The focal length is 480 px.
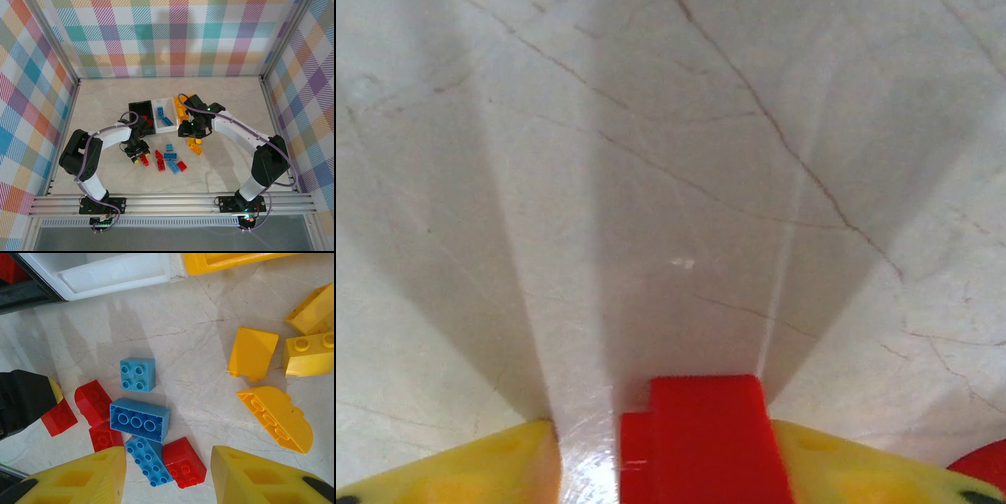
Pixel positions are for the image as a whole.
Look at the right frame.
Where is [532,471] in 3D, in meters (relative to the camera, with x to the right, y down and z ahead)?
(-0.021, 0.033, 0.070)

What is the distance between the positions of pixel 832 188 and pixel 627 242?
0.093ft

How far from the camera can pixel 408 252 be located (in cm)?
6.4

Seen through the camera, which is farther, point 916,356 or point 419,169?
point 916,356

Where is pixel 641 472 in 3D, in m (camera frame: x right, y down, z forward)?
(-0.005, 0.038, 0.081)

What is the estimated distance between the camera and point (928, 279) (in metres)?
0.075

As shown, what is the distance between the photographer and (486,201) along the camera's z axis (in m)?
0.061

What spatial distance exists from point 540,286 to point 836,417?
6.4 centimetres

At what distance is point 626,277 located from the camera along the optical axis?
70 mm

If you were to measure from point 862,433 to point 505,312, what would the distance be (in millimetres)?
75

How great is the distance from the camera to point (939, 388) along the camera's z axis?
9.1 centimetres

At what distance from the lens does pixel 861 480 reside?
70 millimetres

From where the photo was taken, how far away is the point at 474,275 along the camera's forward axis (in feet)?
0.220

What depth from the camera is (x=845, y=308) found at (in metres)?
0.077

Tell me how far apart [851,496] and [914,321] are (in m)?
0.030

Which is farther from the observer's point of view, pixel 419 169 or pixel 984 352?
pixel 984 352

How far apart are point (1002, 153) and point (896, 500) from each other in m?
0.050

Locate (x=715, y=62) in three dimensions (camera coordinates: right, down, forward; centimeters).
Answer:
(0.5, -2.1, 5.4)

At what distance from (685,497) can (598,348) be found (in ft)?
0.086

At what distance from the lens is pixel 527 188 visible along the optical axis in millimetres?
60

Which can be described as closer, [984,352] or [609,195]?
[609,195]
